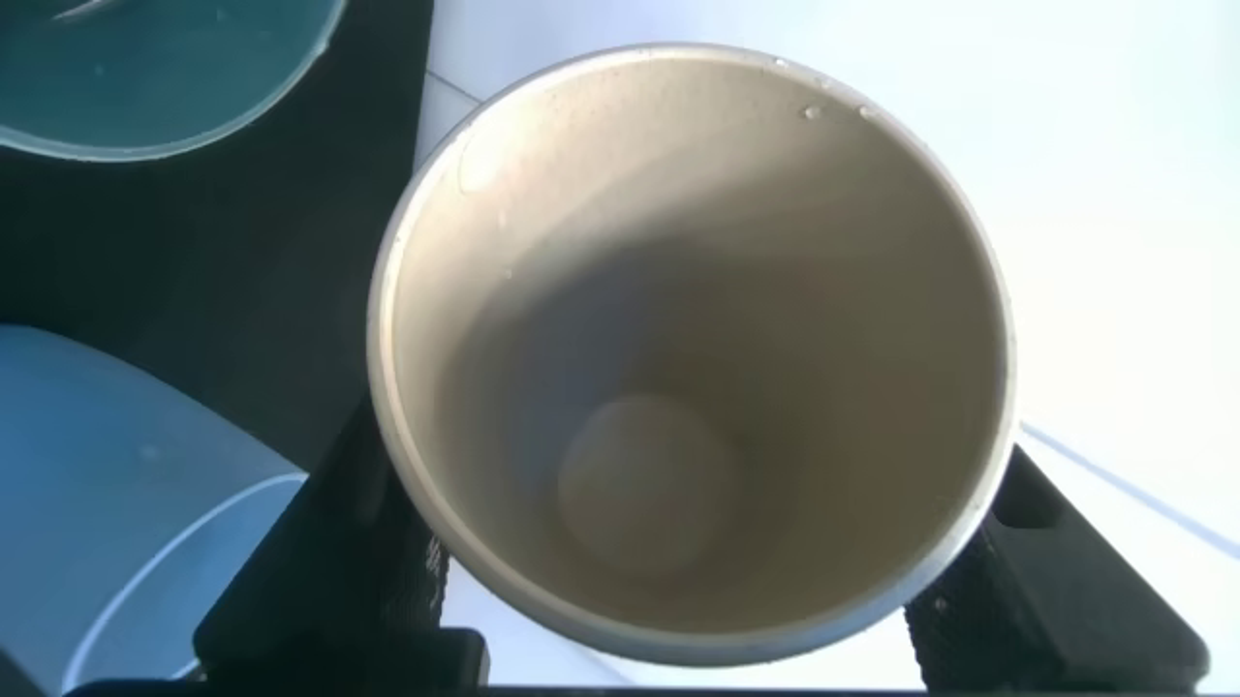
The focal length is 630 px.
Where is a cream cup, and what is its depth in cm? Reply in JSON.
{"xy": [700, 349], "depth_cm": 13.3}
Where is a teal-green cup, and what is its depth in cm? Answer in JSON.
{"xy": [157, 78], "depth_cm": 10.0}
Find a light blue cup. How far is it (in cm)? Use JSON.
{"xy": [117, 523], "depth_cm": 15.1}
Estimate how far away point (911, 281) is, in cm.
9.0
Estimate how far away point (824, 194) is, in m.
0.096
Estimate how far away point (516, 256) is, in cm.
10.2
